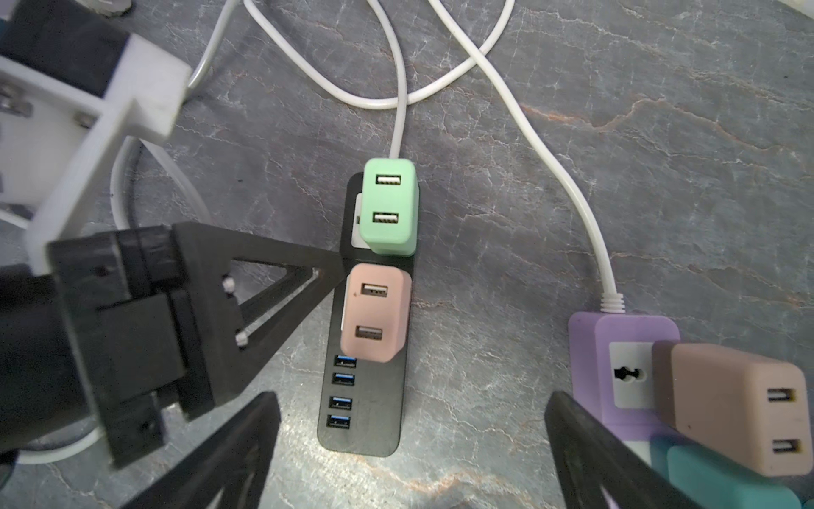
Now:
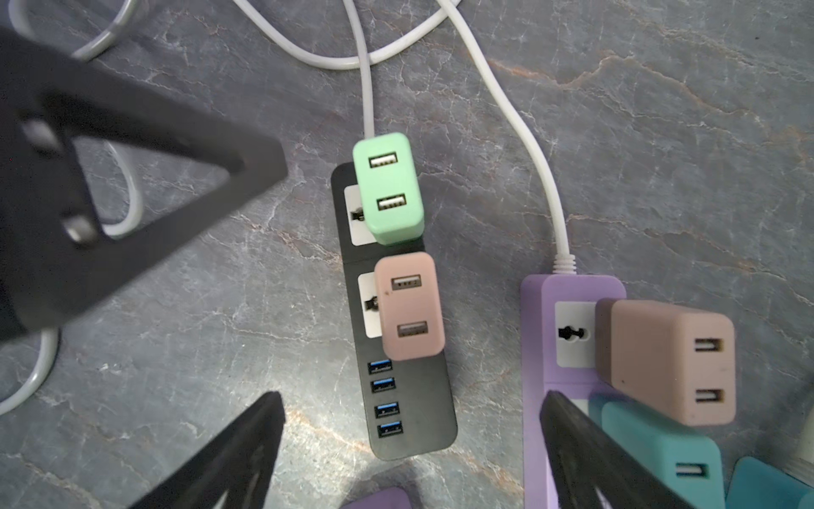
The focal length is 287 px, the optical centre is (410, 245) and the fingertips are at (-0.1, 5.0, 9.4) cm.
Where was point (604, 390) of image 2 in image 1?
[665, 432]
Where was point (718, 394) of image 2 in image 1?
[794, 444]
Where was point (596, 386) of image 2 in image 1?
[656, 427]
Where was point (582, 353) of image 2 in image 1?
[639, 394]
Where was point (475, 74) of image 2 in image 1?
[511, 120]
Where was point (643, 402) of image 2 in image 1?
[712, 448]
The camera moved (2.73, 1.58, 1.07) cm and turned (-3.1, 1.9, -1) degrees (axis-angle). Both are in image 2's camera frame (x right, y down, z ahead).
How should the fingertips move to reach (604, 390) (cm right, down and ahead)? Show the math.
Same point in image 1: (665, 432)
Lens distortion: small
With the camera's turn undone = (665, 432) rotated by (3.1, -1.9, 1) degrees = (638, 410)
Parallax in x = 638 - 604 = 34 px
Pixels from centre = 638 - 410 = 228 px
Depth = (focal length · move right - pixels from centre · move ahead) / parallax = (287 · 2.73 - 228 · 1.07) / 34 = (783.51 - 243.96) / 34 = 539.55 / 34 = 15.9 cm
Right of the camera ≈ 10.7 cm
Down from the camera ≈ 7.6 cm
From the fingertips = (right, down, depth) - fingertips = (10.7, 7.6, 15.9) - (-0.1, 5.0, 9.4) = (10.8, 2.6, 6.5) cm
Is that point where the fingertips would close? no
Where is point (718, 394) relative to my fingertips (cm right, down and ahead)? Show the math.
Same point in image 1: (794, 444)
Lens distortion: small
With the camera's turn undone = (794, 444) rotated by (3.1, -1.9, 1) degrees = (753, 420)
Parallax in x = 753 - 718 = 35 px
Pixels from centre = 753 - 410 = 343 px
Depth = (focal length · move right - pixels from centre · move ahead) / parallax = (287 · 2.73 - 343 · 1.07) / 35 = (783.51 - 367.01) / 35 = 416.5 / 35 = 11.9 cm
Right of the camera ≈ 12.8 cm
Down from the camera ≈ 5.8 cm
From the fingertips = (right, down, depth) - fingertips = (12.8, 5.8, 11.9) - (-0.1, 5.0, 9.4) = (12.9, 0.8, 2.5) cm
Is that point where the fingertips would close? no
